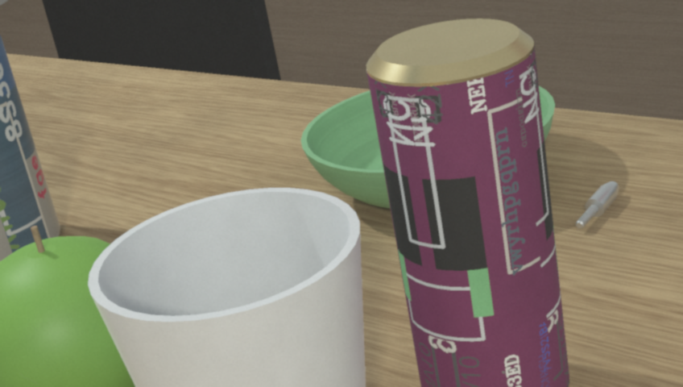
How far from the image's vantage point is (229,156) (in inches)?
26.04

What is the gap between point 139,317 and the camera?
300 millimetres

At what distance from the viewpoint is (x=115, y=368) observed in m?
0.40

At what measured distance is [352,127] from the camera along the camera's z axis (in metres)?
0.60

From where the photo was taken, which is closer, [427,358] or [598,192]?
[427,358]

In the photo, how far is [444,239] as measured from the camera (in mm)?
344

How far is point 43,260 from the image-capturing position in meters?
0.40

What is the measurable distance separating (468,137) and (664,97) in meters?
2.45

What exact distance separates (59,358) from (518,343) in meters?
0.16

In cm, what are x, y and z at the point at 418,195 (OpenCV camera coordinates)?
(2.4, 0.1, 34.1)

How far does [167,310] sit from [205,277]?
17 mm

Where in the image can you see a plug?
(598, 202)

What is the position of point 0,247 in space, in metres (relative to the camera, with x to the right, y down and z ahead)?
(-0.174, 0.027, 0.556)

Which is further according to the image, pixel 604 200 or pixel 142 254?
pixel 604 200

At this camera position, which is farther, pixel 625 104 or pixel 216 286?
pixel 625 104

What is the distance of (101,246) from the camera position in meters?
0.42

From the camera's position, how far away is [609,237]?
1.600ft

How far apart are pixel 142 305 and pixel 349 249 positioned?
0.261 feet
